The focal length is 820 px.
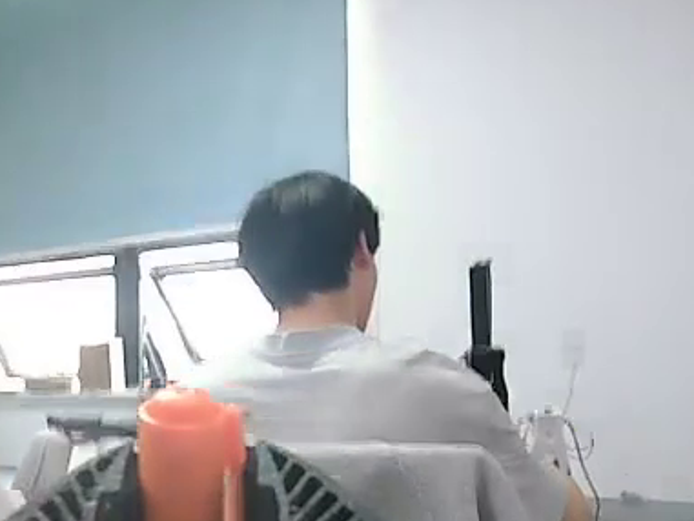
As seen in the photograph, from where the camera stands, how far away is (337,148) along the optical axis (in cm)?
231.3

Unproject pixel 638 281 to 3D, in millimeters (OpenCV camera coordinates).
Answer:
(646, 51, 1954)

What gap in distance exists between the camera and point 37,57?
2.819 metres

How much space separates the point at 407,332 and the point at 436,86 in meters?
0.638

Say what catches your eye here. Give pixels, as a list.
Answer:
- marker (190,514)

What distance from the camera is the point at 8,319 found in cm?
274.6

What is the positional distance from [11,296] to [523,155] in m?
1.746

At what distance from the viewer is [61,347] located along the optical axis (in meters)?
2.631

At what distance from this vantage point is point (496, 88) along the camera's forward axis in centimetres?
214.7

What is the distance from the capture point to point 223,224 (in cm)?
243.3

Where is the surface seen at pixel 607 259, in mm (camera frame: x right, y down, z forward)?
(589, 1, 1988)

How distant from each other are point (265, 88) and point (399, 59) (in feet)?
1.340

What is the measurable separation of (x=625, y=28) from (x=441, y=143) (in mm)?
477

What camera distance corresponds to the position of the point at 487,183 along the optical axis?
2125mm

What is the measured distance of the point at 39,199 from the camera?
8.990 ft
